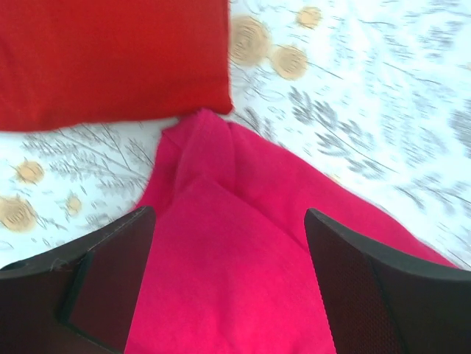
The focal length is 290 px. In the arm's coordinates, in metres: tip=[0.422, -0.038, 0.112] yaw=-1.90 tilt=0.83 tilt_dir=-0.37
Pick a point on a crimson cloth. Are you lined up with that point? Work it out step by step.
Crimson cloth: pixel (229, 284)
Going straight down, the gripper lands at: (223, 198)
Error right in the image ≈ 0.005 m
Error up in the image ≈ -0.071 m
Image right, in the arm's axes = (cos(yaw), sin(yaw)) = (cos(-1.90), sin(-1.90)) = (-0.323, -0.946)
Image up, in the arm's axes = (-sin(yaw), cos(yaw)) = (0.946, -0.323)
Move = error right × image right + error up × image up = 0.005 × (-0.323, -0.946) + (-0.071) × (0.946, -0.323) = (-0.069, 0.018) m
Goal = tip + move = (0.422, -0.038) + (-0.069, 0.018) = (0.353, -0.020) m
Length of the move = √((-0.069)² + 0.018²) = 0.071 m
Lined up (within 0.02 m)? 0.071 ≥ 0.02, so no
